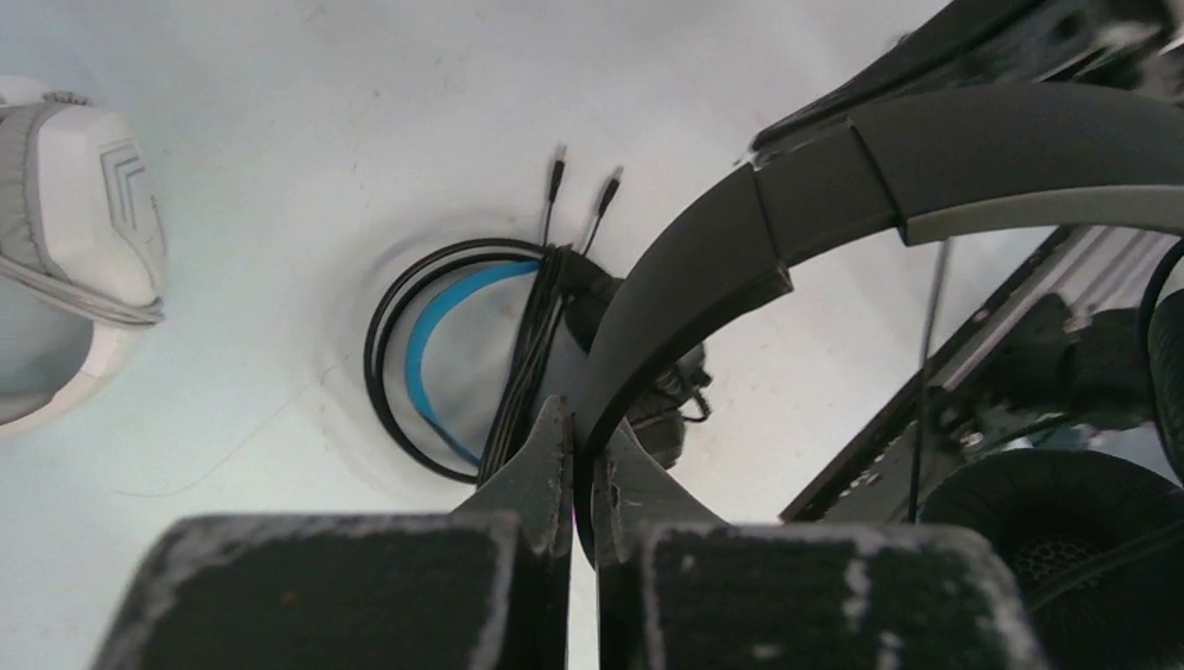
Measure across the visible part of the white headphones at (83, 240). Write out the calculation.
True size: about 17.0 cm
Edges: (83, 98), (83, 399)
Size in pixels = 399 - 98 = 301 px
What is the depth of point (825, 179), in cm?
8.0
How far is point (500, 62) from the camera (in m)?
0.471
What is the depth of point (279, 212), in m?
0.417
